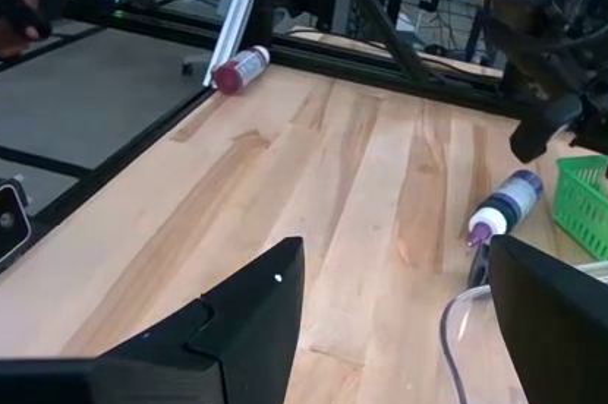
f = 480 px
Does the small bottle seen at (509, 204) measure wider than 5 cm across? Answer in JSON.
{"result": false}
